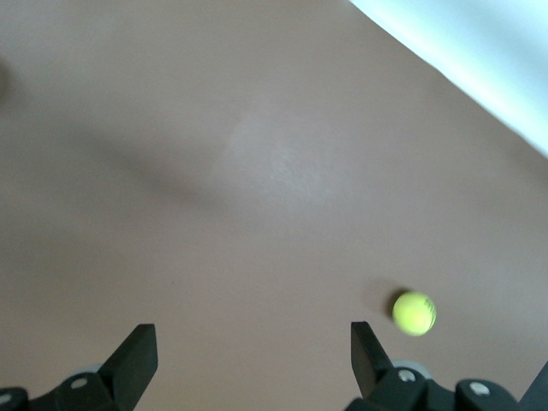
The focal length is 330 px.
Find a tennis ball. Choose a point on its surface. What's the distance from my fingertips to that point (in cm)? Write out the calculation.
Where the fingertips would meet: at (254, 327), depth ≈ 16.4 cm
Tennis ball: at (413, 312), depth ≈ 53.5 cm
Ahead = object depth − fingertip depth = 53.5 − 16.4 = 37.1 cm
Right of the fingertips ≈ 23.5 cm
Down from the fingertips ≈ 11.1 cm
Straight-line distance = √(ahead² + right² + down²) = √(37.1² + 23.5² + 11.1²) = 45.3 cm
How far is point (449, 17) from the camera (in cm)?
48.6
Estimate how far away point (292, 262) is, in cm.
54.5
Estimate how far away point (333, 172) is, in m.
0.530
